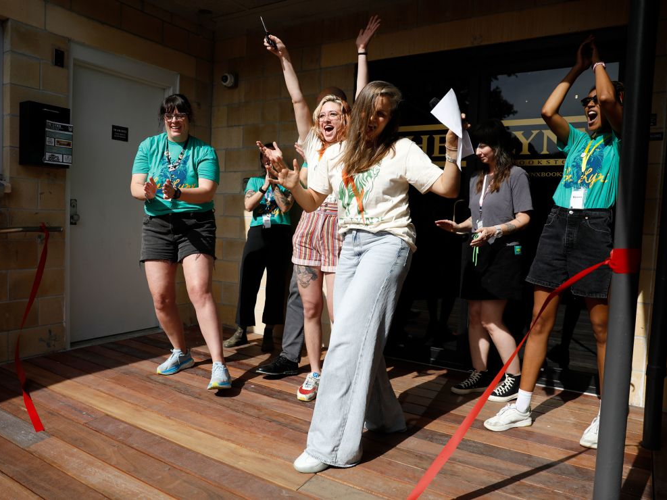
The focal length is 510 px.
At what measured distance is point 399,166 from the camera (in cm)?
220

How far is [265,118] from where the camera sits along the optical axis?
4.58 metres

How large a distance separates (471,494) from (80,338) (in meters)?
3.33

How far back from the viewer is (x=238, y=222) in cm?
476

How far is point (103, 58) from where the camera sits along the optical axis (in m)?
4.05

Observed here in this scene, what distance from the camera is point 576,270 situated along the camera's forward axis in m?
2.60

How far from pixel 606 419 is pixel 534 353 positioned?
1.20 m

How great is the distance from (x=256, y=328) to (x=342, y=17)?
111 inches

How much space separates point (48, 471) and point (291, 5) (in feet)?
12.1

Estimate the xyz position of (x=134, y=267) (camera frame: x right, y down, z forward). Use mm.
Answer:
(-1761, 152, 4445)

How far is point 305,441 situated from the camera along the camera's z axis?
2.46 metres

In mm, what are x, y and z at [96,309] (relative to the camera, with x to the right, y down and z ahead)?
(-1976, 494, 4200)

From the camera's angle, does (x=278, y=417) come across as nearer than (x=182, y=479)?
No

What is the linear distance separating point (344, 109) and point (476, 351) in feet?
5.71

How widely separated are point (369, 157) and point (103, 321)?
10.1 feet

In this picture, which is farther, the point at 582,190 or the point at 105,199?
the point at 105,199

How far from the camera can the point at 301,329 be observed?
3453 mm

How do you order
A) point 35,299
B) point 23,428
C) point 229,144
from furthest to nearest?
point 229,144
point 35,299
point 23,428

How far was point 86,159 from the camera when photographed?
4.03m

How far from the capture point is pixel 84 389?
308 centimetres

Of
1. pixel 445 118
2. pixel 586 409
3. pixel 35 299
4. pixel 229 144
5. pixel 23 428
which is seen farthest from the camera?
pixel 229 144

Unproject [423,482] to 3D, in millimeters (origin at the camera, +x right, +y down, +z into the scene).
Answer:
(326, 845, 1841)

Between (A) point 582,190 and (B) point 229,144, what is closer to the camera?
(A) point 582,190
